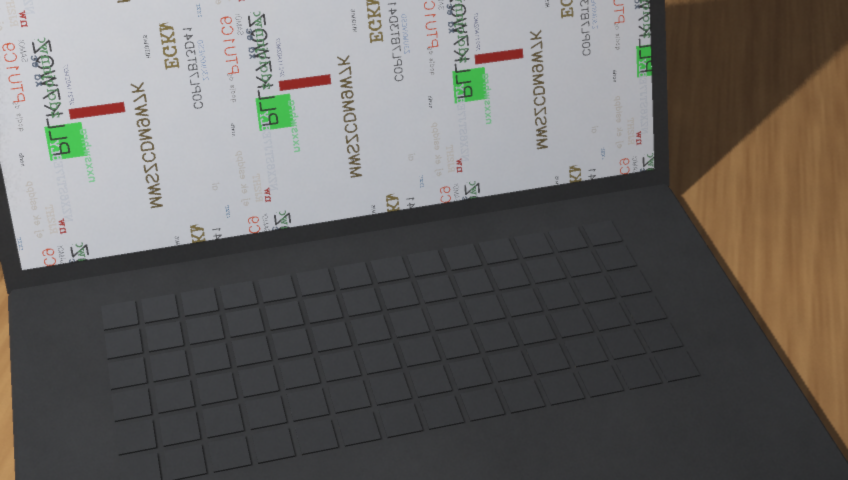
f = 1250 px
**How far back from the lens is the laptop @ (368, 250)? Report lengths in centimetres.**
63.5

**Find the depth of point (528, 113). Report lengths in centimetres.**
64.8

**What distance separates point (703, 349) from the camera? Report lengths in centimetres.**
59.0

